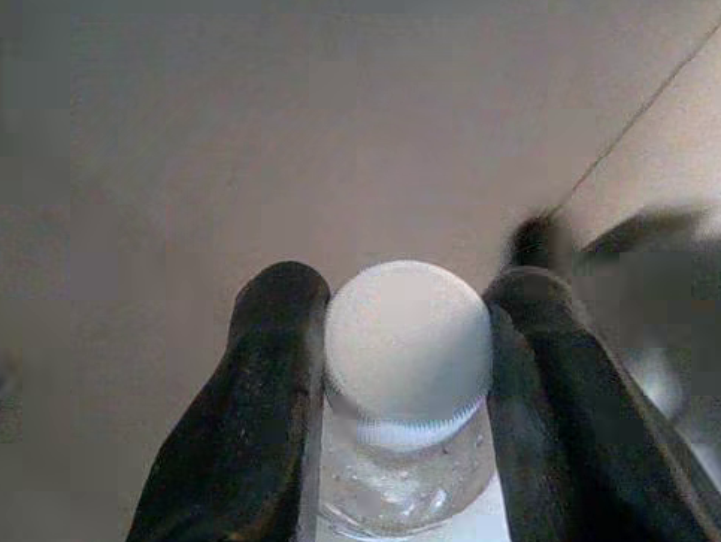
the white cap at (x=408, y=344) depth (from camera): 9cm.
range to point (x=469, y=90): 61cm.
distance camera to point (x=3, y=382): 74cm.
the white cap at (x=408, y=344) → point (x=508, y=27) length: 57cm.
point (x=712, y=12) distance from lens: 57cm.
